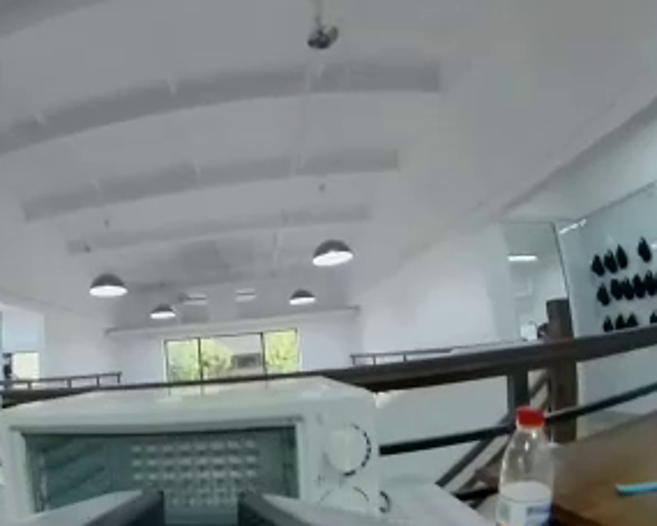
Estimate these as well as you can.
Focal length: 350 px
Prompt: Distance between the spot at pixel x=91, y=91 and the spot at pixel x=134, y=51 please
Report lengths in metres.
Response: 0.64

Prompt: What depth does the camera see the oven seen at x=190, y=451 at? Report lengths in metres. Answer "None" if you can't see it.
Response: 0.50

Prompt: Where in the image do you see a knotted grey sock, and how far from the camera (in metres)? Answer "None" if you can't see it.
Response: None

